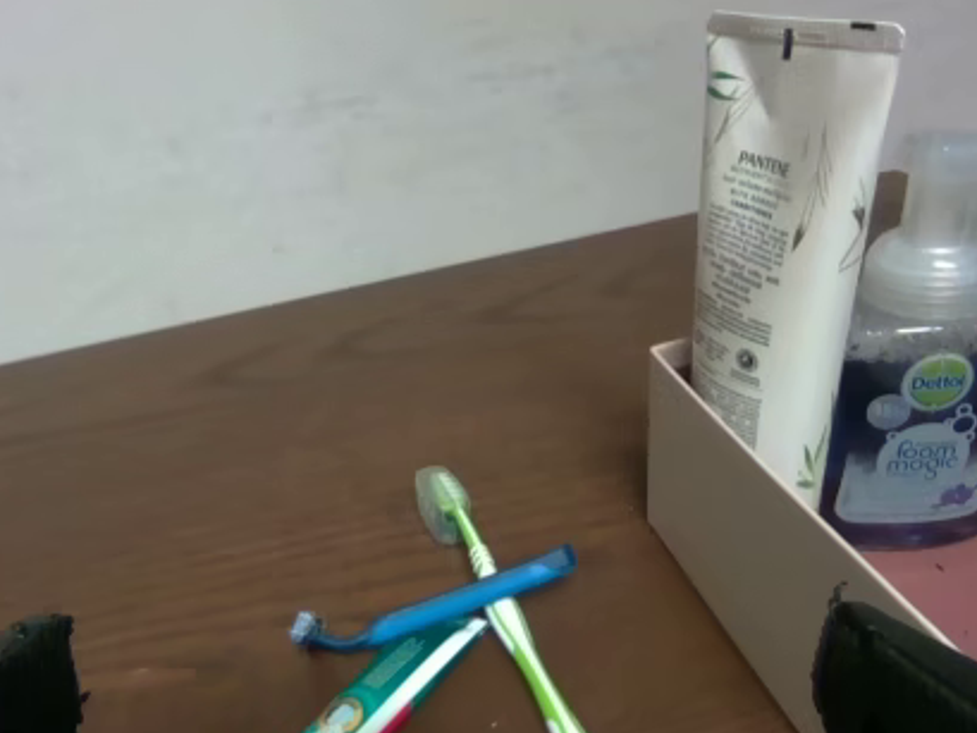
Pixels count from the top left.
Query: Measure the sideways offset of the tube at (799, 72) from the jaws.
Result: Right: 4.2 inches
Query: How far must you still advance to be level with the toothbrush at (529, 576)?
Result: 6.9 inches
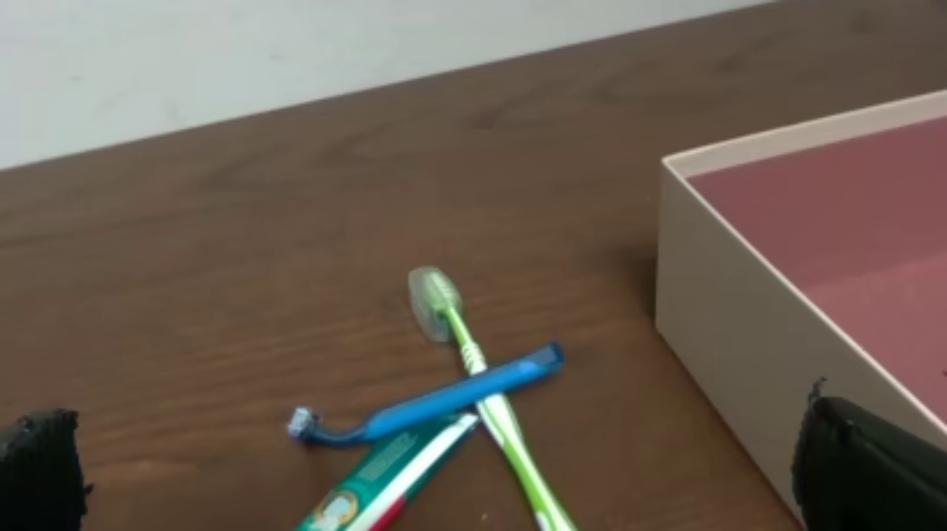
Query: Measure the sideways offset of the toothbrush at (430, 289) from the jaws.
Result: Right: 0.1 inches
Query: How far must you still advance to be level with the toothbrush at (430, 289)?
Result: 9.3 inches
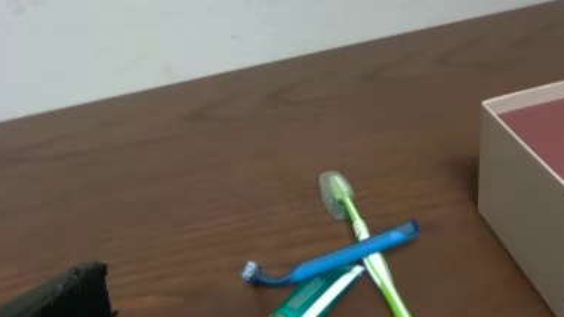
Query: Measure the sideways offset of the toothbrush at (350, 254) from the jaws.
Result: Right: 0.5 inches
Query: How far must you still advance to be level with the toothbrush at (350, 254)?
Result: 6.7 inches
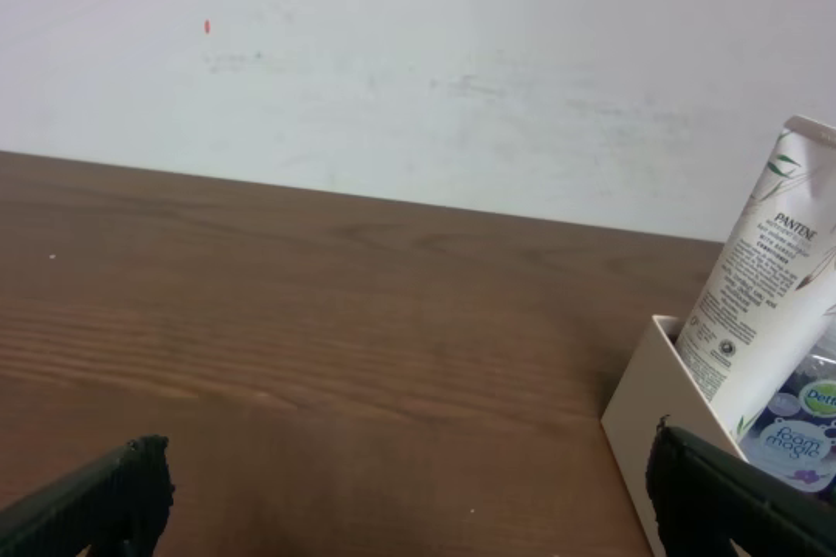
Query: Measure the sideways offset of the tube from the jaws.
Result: Right: 7.0 inches
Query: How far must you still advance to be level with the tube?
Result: 5.2 inches
